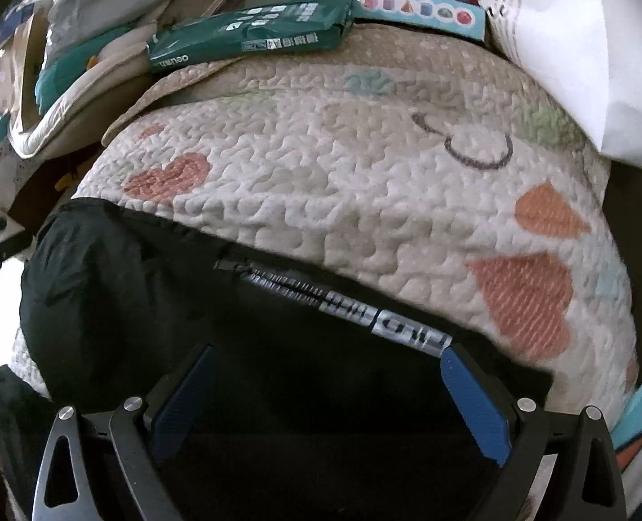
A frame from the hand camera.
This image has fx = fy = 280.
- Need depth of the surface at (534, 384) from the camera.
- Around 113 mm.
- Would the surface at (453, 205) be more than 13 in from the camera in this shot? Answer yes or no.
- No.
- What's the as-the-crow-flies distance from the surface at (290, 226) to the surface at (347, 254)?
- About 42 mm apart.
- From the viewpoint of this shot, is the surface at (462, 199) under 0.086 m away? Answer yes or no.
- No.
